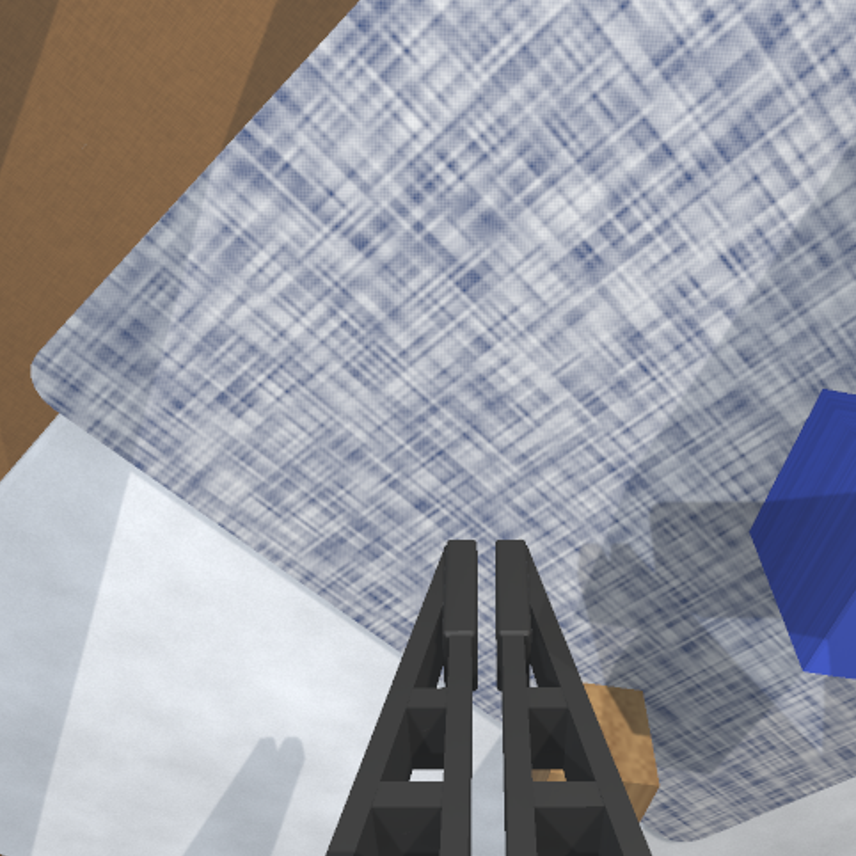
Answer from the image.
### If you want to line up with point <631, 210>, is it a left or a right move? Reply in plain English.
Pretty sure it's right.

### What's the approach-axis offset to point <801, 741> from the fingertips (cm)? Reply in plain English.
Approximately 6.6cm.

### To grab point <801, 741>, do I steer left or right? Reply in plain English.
right

